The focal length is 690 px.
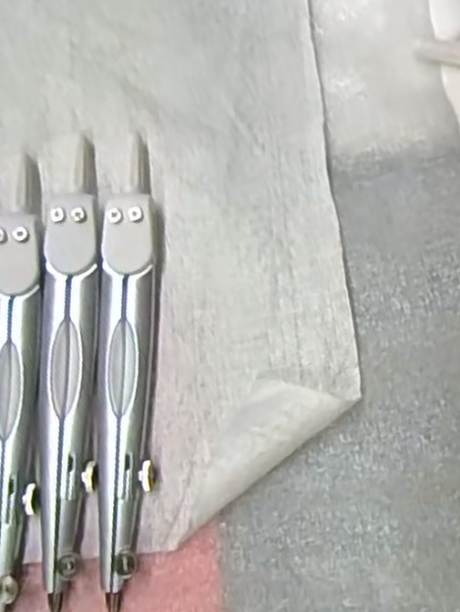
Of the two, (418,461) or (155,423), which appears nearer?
(418,461)

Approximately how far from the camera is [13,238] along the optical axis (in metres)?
0.19

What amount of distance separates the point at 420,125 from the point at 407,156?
1.4 cm

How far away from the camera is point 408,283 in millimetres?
182

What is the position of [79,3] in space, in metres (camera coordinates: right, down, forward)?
(-0.047, -0.095, 0.221)

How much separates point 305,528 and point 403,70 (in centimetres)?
14.1

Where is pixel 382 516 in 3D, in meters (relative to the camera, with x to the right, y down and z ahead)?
(0.038, 0.053, 0.170)

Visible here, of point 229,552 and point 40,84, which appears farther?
point 40,84

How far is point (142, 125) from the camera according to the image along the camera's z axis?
0.690 ft

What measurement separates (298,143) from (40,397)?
0.10 metres

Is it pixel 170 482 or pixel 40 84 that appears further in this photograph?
pixel 40 84

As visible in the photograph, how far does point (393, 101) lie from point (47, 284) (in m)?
0.12

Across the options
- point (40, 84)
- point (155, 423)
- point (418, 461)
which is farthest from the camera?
point (40, 84)

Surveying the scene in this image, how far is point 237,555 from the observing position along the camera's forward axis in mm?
178

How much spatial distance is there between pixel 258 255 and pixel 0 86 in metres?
0.10

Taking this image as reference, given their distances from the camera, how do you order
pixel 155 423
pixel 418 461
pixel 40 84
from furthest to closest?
1. pixel 40 84
2. pixel 155 423
3. pixel 418 461

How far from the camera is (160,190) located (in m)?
0.21

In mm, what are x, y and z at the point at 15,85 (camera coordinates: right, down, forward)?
(-65, -67, 213)

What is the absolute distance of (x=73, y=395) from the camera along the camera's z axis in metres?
0.19

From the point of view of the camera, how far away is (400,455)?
0.566 feet

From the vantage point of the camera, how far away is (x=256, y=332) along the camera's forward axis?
18.8 centimetres

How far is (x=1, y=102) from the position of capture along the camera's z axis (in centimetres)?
21.0

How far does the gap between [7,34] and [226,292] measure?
0.355ft
